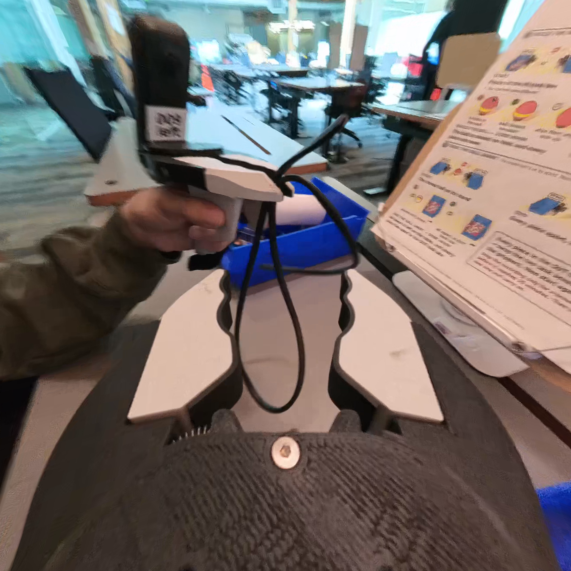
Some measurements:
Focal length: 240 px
Question: How far away does the spot at pixel <487, 4> sit from the point where this was shot?
Answer: Approximately 118.1 centimetres

Question: Estimate the distance between the camera and the spot at pixel <250, 342>.
Answer: Approximately 37.3 centimetres

Question: I want to know how far the spot at pixel <417, 392> is from the spot at pixel <250, 342>.
Answer: Approximately 32.6 centimetres

Question: depth from camera for the spot at pixel <99, 393>
Answer: Approximately 6.5 centimetres

Question: Depth order question: does the spot at pixel <408, 125> come after the spot at pixel <214, 238> going away from the camera? Write 1 for yes and 0 for no.
Answer: 1

Question: What's the spatial distance between the spot at pixel <214, 238> and the spot at pixel <424, 171>?
Answer: Approximately 32.6 centimetres

